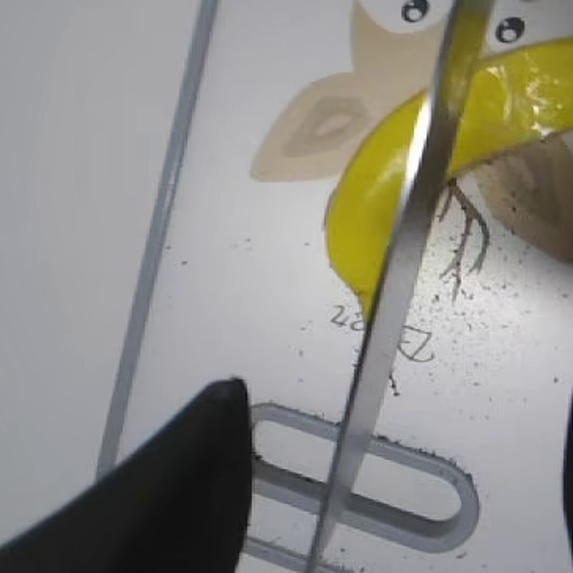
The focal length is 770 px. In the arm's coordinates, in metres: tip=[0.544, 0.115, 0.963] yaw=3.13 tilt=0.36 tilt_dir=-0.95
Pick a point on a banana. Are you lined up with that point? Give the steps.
Banana: pixel (537, 92)
Spot straight below the gripper: (503, 284)
Gap right in the picture ≈ 0.013 m
Gap up in the picture ≈ 0.071 m
Picture right, in the arm's axes = (cos(yaw), sin(yaw)) = (cos(3.13), sin(3.13)) = (-1.000, 0.012)
Picture up, in the arm's axes = (-sin(yaw), cos(yaw)) = (-0.012, -1.000)
Move = gap right * picture right + gap up * picture up = 0.013 * (-1.000, 0.012) + 0.071 * (-0.012, -1.000) = (-0.014, -0.071) m
Goal = tip + move = (0.544, 0.115) + (-0.014, -0.071) = (0.530, 0.044) m
Distance to move = sqrt((-0.014)^2 + (-0.071)^2) = 0.072 m
Lined up (within 0.02 m)? 0.072 >= 0.02, so no
